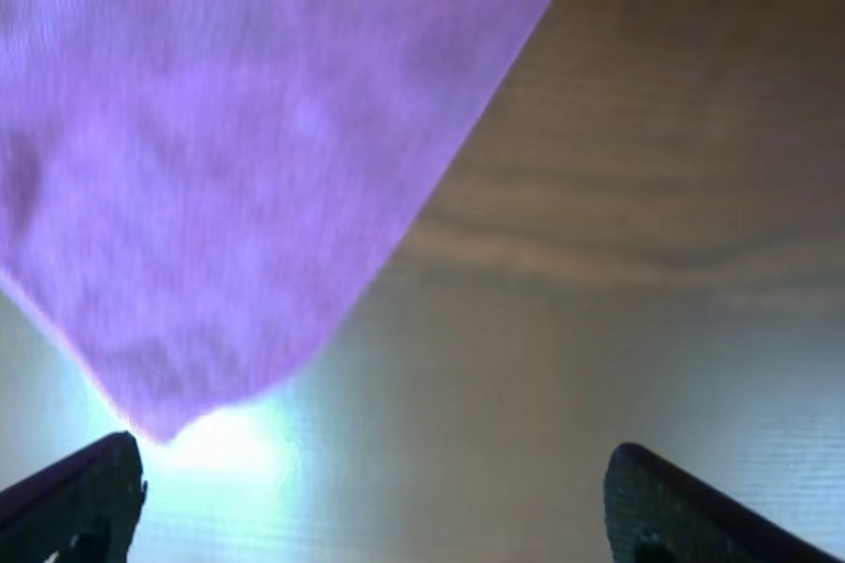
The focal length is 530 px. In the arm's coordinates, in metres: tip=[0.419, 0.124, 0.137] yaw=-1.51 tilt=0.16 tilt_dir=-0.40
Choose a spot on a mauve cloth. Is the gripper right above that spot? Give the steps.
Mauve cloth: at (188, 151)
Spot straight below the gripper: (348, 280)
Gap right in the picture ≈ -0.063 m
Gap up in the picture ≈ 0.054 m
Picture right, in the arm's axes = (cos(yaw), sin(yaw)) = (cos(-1.51), sin(-1.51)) = (0.061, -0.998)
Picture up, in the arm's axes = (-sin(yaw), cos(yaw)) = (0.998, 0.061)
Move = gap right · picture right + gap up · picture up = -0.063 · (0.061, -0.998) + 0.054 · (0.998, 0.061) = (0.050, 0.066) m
New position = tip + move = (0.419, 0.124) + (0.050, 0.066) = (0.469, 0.190) m
Length of the move = √(0.050² + 0.066²) = 0.083 m
Lined up (within 0.02 m)? 0.083 ≥ 0.02, so no
